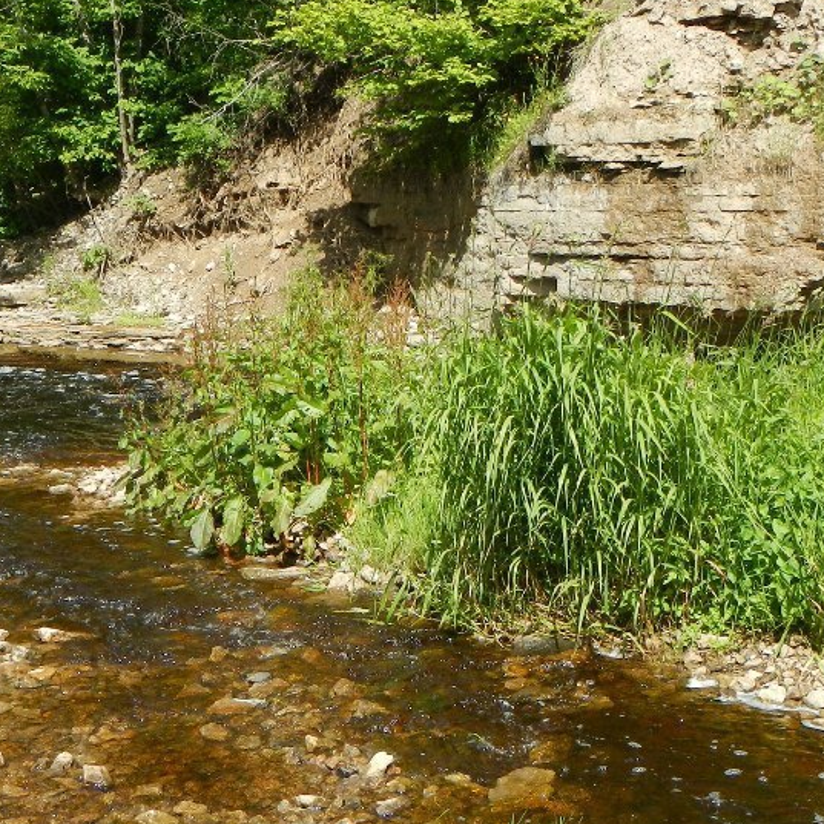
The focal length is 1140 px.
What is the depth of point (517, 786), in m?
5.11
